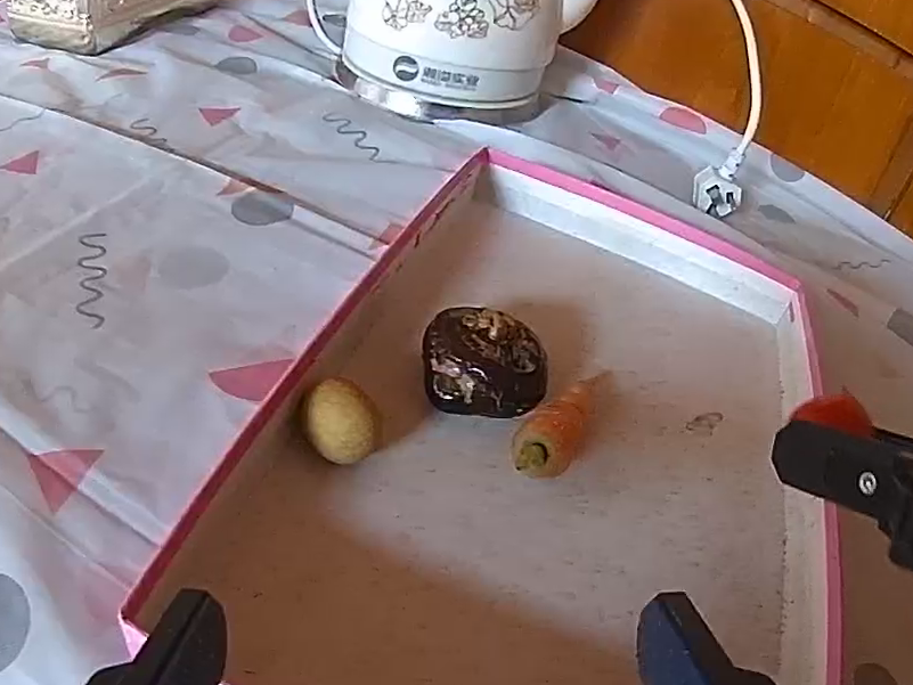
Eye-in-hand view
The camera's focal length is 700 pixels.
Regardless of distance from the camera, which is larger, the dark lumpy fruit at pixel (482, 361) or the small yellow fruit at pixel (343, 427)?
The dark lumpy fruit.

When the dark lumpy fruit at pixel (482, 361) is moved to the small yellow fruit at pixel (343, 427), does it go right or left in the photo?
Left.

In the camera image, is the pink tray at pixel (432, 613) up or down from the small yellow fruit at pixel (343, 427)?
Down.

